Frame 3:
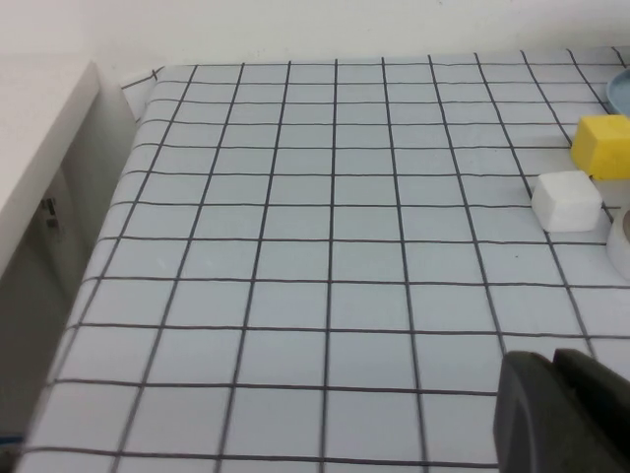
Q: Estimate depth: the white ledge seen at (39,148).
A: 49.3 centimetres
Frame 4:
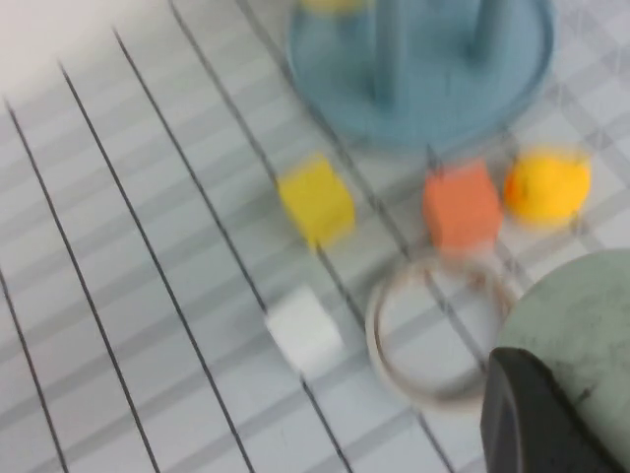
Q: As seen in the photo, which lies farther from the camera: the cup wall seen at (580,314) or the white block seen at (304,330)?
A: the white block
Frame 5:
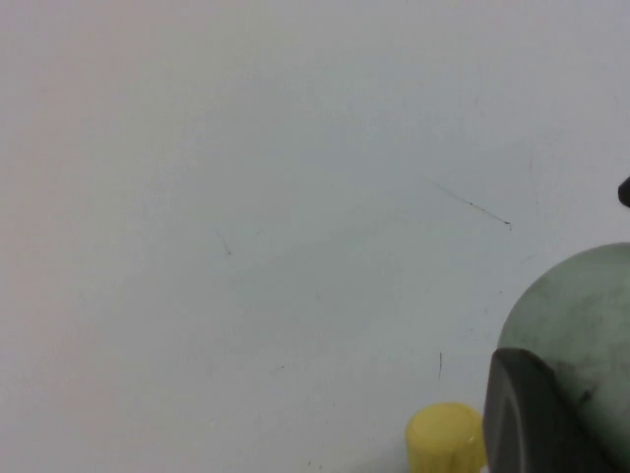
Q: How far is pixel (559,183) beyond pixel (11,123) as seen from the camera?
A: 16.7 centimetres
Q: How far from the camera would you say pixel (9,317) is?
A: 44.1 centimetres
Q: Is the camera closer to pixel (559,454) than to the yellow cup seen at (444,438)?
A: yes
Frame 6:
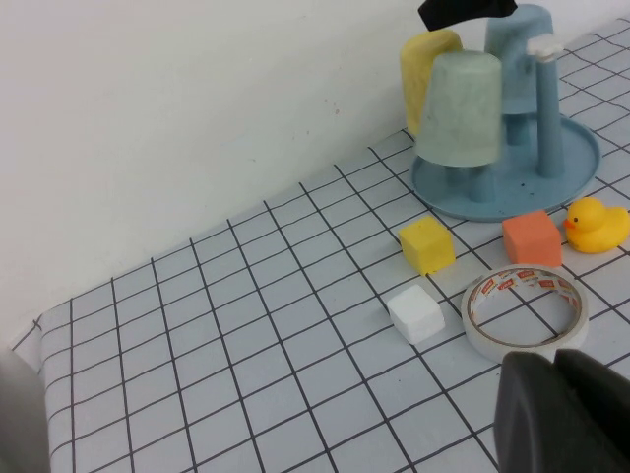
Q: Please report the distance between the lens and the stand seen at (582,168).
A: 59.1 centimetres
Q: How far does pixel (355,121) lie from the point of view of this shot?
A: 70.8 centimetres
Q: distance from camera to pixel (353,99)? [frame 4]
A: 42.8 centimetres
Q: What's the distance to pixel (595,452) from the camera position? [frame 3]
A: 7.7 centimetres
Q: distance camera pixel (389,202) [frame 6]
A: 63.9 centimetres
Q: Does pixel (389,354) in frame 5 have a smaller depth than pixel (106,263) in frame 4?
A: no
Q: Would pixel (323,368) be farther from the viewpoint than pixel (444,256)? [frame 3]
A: no
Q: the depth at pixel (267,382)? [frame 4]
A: 35.9 centimetres
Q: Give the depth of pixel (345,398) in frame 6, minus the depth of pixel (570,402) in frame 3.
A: 37.2 centimetres
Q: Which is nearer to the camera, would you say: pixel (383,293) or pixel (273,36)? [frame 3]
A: pixel (383,293)
